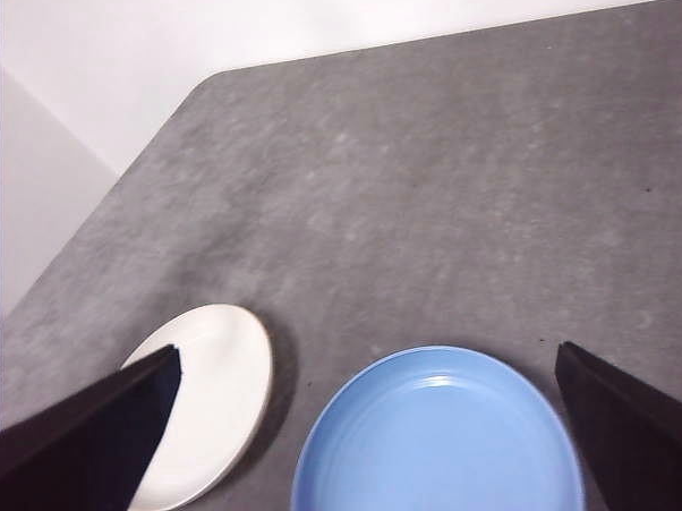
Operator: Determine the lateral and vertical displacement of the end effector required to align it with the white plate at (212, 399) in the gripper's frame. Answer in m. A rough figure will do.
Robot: 0.15 metres left, then 0.25 metres down
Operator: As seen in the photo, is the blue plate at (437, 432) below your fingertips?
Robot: yes
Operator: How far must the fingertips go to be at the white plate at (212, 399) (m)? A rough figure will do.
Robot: 0.41 metres
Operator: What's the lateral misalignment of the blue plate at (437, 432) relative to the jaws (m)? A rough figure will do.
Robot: 0.05 metres right
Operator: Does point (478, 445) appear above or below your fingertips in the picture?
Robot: below
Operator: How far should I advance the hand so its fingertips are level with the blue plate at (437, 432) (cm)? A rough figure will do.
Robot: 20 centimetres
